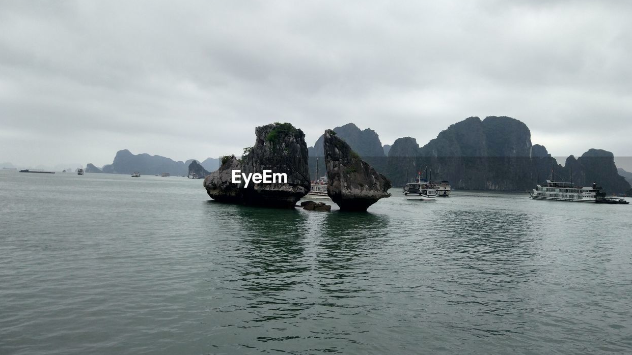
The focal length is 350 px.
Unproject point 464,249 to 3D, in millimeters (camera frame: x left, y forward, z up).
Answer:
(-11000, 25539, -5385)

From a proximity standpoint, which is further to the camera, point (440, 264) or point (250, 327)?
point (440, 264)

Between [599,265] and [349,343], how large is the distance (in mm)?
20433

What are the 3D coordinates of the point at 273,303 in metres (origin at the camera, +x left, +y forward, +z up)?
(1.60, 12.93, -4.72)

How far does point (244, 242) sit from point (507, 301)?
1705cm

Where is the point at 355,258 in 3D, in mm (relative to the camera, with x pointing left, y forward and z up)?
(-2389, 21086, -4972)

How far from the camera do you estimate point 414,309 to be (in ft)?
42.0

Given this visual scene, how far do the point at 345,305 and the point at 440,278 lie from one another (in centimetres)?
673

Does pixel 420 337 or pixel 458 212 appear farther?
pixel 458 212

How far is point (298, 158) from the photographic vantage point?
191ft

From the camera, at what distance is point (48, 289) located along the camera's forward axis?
13468 mm

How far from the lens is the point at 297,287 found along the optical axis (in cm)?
1494

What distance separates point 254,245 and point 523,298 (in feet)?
52.9

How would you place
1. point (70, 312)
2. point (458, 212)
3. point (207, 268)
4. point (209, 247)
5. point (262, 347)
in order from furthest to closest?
point (458, 212)
point (209, 247)
point (207, 268)
point (70, 312)
point (262, 347)

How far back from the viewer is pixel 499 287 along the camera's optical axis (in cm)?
1614

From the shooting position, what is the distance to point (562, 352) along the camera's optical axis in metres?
9.86

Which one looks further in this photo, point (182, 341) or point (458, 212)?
point (458, 212)

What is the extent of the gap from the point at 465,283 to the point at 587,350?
6589 mm

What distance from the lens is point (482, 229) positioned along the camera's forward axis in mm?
38885

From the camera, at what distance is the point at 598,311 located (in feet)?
43.4

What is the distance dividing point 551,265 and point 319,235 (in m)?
16.6

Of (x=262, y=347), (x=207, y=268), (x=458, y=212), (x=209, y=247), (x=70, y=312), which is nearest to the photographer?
(x=262, y=347)

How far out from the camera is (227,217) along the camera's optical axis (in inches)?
1628
